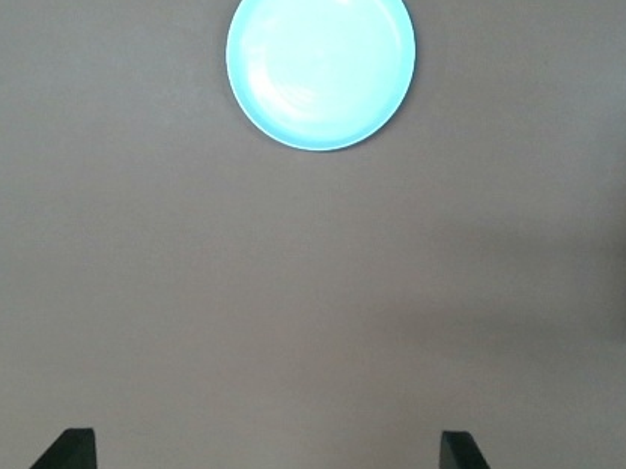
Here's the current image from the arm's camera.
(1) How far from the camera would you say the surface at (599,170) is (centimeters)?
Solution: ~58.5 centimeters
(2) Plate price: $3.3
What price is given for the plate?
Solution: The plate's price is given as $3.3.
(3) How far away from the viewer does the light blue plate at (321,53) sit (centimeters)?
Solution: ~58.4 centimeters
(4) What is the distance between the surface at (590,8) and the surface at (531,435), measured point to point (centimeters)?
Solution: ~44.3 centimeters
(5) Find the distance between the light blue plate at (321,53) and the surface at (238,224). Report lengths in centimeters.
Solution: ~19.6 centimeters
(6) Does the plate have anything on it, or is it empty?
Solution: The part of the plate in view is empty.
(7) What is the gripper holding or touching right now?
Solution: Nothing that can be seen
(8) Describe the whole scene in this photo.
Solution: A round, light blue plate sits at the top of the view on a plain grey-brown surface, with its upper edge cut off. Two dark gripper fingertips show at the bottom, and soft shadows fall across the right side.
